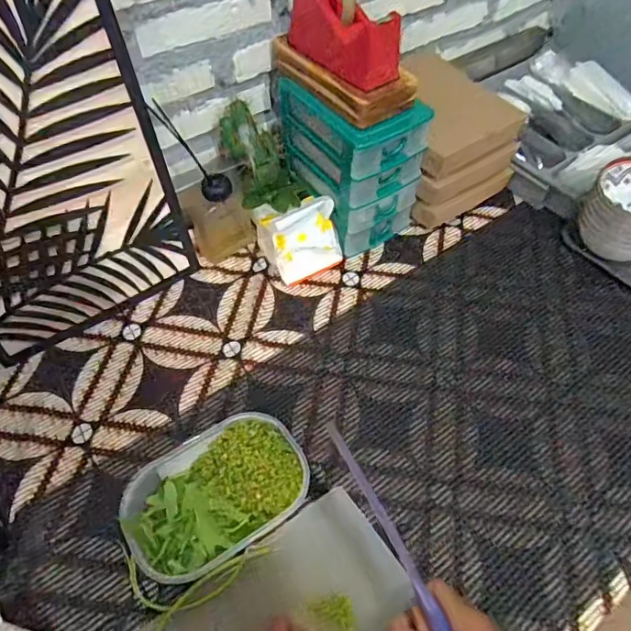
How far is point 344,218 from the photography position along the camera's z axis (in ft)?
2.511

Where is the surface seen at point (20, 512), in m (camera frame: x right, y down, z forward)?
(-0.331, 0.221, 0.581)

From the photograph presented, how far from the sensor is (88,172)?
633 mm

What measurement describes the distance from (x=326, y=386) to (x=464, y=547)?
0.247m

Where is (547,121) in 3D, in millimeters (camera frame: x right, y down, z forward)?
(437, -364, 971)

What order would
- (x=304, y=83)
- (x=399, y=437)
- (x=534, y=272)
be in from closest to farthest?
(x=399, y=437), (x=304, y=83), (x=534, y=272)

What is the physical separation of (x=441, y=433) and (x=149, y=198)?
1.603ft

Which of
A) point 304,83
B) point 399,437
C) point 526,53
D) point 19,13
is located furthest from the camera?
point 526,53

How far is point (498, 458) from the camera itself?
0.616 m

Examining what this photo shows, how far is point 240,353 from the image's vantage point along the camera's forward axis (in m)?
0.709

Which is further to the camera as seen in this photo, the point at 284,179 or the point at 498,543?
the point at 284,179

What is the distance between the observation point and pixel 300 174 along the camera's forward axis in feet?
2.732

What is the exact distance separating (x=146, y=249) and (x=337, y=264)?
0.283 meters

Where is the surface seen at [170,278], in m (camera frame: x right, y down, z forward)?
(-0.222, -0.057, 0.788)

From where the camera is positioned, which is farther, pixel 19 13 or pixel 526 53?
pixel 526 53

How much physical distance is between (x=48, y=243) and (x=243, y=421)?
333mm

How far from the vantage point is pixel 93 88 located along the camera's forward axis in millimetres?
583

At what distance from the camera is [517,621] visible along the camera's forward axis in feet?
1.699

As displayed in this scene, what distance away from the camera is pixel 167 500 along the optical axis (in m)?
0.560

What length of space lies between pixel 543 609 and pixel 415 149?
579 mm

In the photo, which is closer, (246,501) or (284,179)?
(246,501)

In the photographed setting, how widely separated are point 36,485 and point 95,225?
1.065 feet

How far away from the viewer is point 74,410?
0.664 metres
